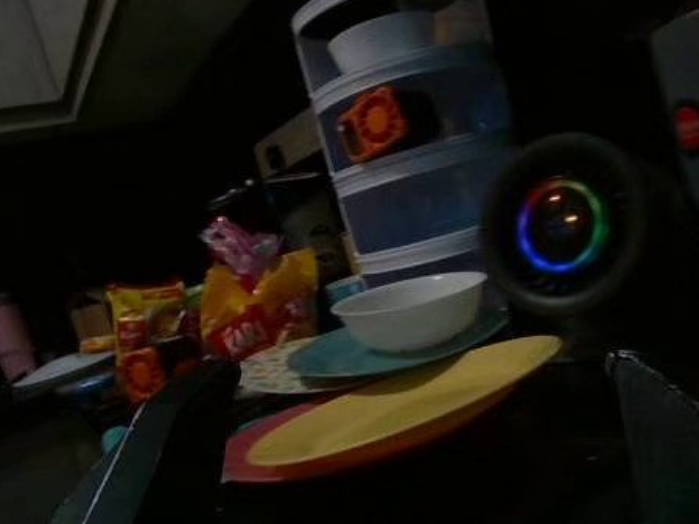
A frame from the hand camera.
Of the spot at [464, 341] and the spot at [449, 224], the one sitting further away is the spot at [449, 224].
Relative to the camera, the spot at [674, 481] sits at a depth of 3.3 inches.
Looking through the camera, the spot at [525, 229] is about 19.6 inches away.
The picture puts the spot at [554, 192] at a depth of 19.0 inches.
